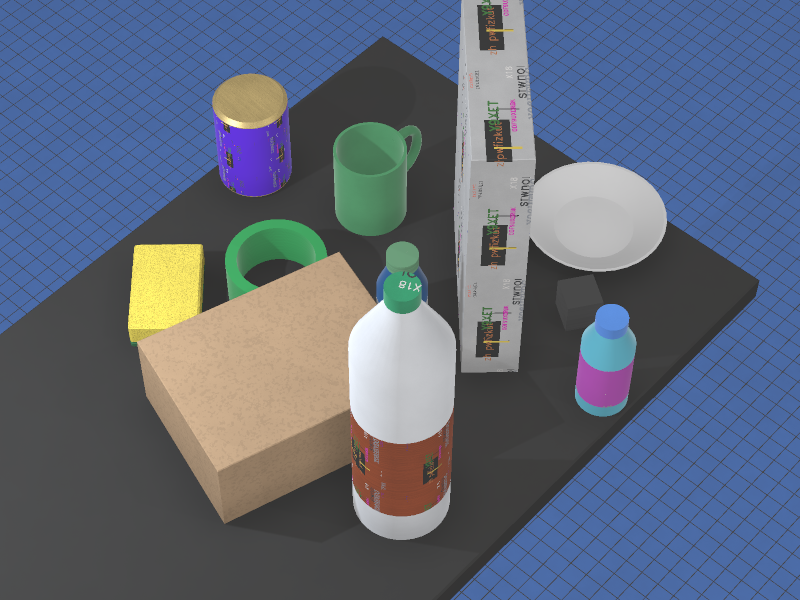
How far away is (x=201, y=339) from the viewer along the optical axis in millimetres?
1794

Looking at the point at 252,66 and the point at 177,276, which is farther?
the point at 252,66

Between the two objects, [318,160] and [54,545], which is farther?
[318,160]

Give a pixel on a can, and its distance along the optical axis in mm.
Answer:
(252, 134), 1933 mm

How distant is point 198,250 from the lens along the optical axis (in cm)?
193.0

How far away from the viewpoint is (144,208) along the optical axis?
10.590 ft

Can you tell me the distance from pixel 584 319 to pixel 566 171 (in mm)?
184

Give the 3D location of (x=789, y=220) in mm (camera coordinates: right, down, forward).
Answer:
(632, -129, 3215)

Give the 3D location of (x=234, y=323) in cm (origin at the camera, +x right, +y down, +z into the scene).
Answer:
(-15.1, 2.1, 180.5)

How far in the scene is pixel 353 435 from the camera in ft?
5.531

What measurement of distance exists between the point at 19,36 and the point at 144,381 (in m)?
1.767

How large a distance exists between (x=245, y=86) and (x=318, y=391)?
360 millimetres

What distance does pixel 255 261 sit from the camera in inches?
76.90

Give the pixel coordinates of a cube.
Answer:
(578,301)

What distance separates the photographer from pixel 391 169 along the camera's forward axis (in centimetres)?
191.7

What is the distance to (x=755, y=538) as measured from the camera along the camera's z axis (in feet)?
9.355

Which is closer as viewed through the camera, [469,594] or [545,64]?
[469,594]

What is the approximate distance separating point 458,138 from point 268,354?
27.9cm

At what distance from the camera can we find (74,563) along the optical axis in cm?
175.2
